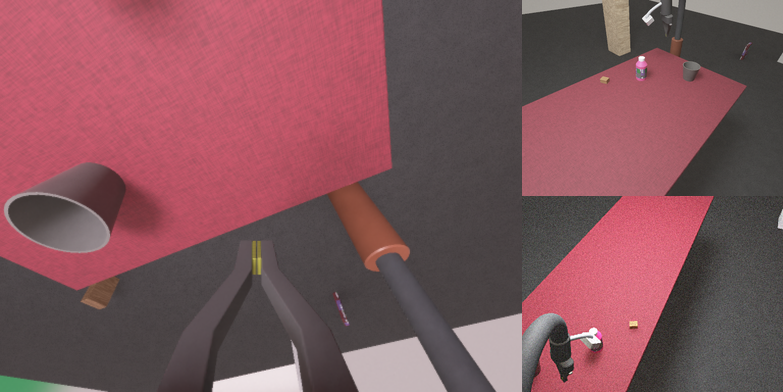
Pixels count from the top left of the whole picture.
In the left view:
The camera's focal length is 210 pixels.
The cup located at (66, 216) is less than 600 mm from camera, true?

Yes.

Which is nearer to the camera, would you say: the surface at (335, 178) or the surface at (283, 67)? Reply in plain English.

The surface at (283, 67), it seems.

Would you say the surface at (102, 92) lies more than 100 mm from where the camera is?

Yes.

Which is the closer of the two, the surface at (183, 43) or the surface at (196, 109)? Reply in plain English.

The surface at (183, 43) is nearer.

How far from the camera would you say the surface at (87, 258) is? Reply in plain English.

Somewhere near 378 mm.

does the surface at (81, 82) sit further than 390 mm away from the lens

No.

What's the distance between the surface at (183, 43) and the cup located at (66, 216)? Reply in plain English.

Close to 249 mm.

